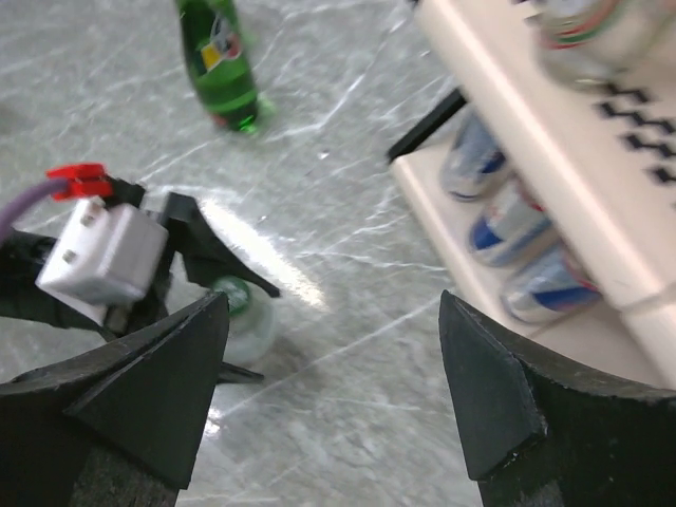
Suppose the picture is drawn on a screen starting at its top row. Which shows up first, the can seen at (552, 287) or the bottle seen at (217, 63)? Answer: the bottle
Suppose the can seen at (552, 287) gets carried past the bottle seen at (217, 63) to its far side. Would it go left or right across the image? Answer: left
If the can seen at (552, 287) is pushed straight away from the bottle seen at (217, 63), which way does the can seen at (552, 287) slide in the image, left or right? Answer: right
